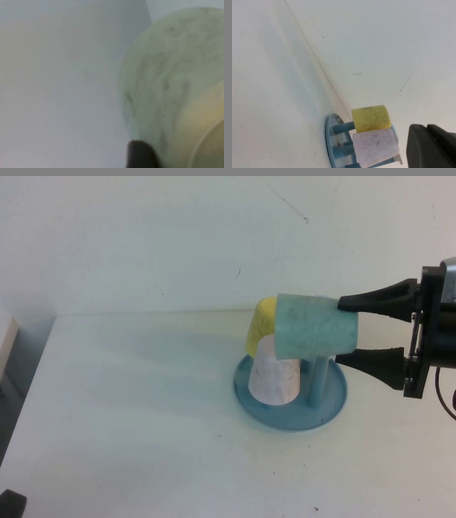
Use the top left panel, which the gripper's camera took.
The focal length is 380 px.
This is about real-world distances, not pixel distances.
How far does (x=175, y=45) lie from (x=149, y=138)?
0.033 m

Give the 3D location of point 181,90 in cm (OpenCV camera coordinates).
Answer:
(2.0, 0.2, 11.0)

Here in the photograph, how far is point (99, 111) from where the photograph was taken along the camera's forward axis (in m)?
1.029

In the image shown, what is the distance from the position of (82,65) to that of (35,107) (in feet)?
0.551

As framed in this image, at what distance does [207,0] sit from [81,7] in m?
0.384

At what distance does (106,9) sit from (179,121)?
97.7 centimetres

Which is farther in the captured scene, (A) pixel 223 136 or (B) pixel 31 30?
(B) pixel 31 30

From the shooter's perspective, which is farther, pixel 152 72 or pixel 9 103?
pixel 9 103

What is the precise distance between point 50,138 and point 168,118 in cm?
90.2

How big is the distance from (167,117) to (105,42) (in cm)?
95.5

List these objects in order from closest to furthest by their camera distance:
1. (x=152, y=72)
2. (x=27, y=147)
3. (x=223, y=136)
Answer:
(x=223, y=136) → (x=152, y=72) → (x=27, y=147)

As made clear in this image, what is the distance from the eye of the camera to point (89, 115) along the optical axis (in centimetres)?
101.8

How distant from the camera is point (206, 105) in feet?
0.338

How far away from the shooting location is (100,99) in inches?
40.73

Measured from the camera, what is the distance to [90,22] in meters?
1.045

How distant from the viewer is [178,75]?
115 mm

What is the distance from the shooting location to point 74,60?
102.6cm

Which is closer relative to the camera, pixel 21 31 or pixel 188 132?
pixel 188 132

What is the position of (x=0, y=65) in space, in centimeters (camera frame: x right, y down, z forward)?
(-28.5, -4.6, 97.4)

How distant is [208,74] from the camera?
108 millimetres

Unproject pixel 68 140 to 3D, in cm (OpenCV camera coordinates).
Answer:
(-11.3, 14.6, 99.4)

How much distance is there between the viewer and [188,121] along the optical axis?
0.341 feet

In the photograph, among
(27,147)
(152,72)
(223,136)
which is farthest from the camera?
(27,147)
